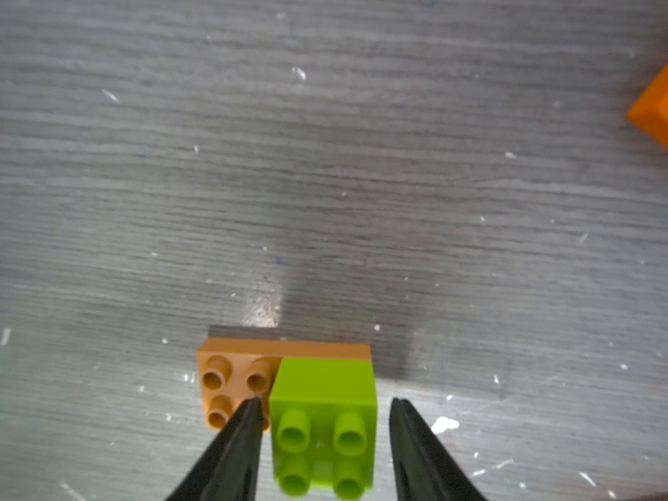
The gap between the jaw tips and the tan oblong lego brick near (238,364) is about 4 centimeters.
